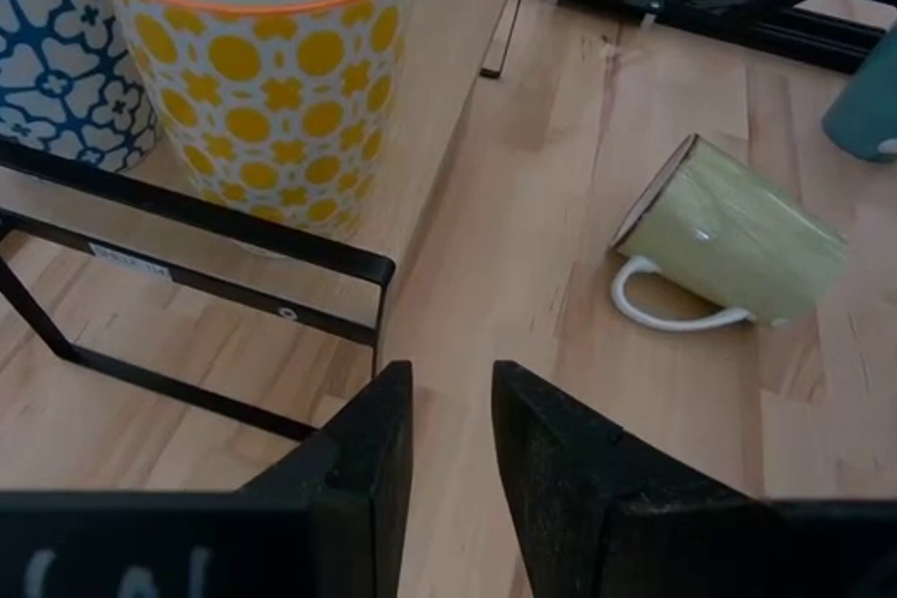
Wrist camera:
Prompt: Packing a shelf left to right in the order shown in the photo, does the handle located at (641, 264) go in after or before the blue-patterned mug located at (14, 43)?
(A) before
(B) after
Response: (B) after

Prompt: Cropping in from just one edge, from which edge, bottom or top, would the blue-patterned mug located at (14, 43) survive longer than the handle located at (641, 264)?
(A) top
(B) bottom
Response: (B) bottom

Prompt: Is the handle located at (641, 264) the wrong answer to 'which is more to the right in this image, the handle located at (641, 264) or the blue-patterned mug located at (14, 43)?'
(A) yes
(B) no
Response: (B) no

